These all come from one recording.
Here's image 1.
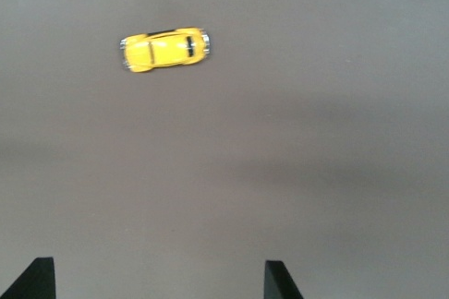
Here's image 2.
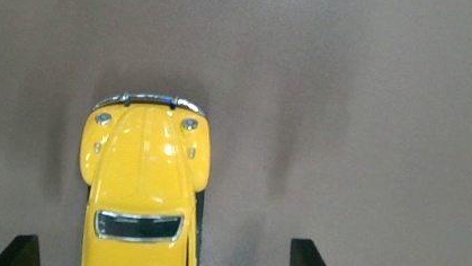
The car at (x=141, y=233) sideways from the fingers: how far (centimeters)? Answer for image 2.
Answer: left by 0.8
